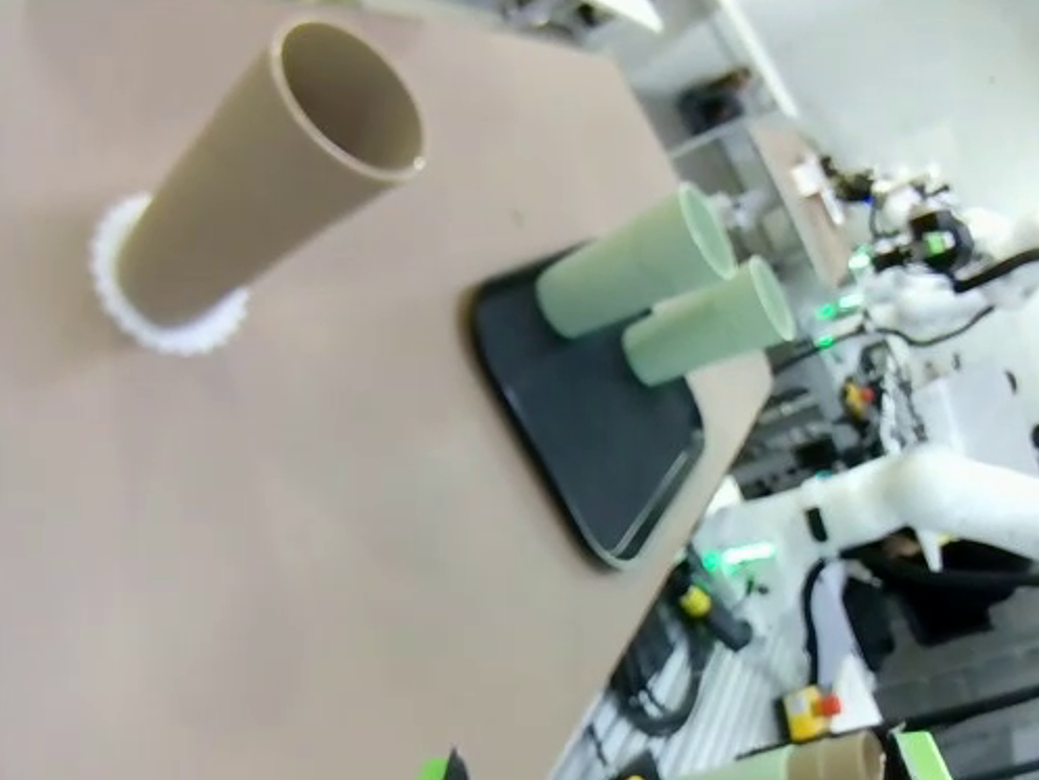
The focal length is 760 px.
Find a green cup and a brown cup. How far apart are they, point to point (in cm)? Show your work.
Green cup: at (672, 249), depth ~ 59.0 cm
Brown cup: at (318, 166), depth ~ 25.2 cm
Gap in the image plane ~ 17.6 cm
Depth gap = 59.0 - 25.2 = 33.8 cm
Total distance = sqrt(gap in the image plane**2 + depth gap**2) = sqrt(17.6**2 + 33.8**2) = 38.1 cm
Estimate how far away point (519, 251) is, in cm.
66.0
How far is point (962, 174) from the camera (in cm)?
429.5
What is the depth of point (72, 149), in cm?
30.0
